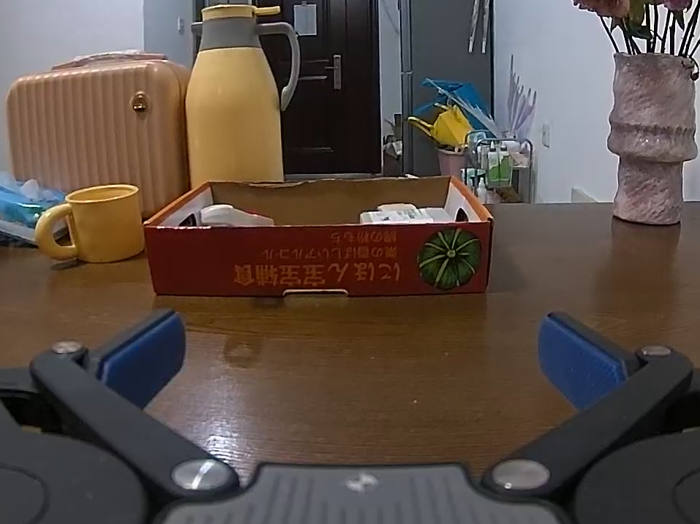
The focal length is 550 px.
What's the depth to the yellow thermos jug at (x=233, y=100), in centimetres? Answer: 73.6
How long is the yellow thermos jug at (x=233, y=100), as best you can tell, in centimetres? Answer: 25.6
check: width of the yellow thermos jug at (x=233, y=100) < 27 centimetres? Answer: Yep
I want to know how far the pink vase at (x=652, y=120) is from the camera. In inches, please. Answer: 26.3
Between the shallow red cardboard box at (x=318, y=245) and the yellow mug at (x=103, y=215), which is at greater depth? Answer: yellow mug
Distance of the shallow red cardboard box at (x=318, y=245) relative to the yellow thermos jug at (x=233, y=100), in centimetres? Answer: 33.0
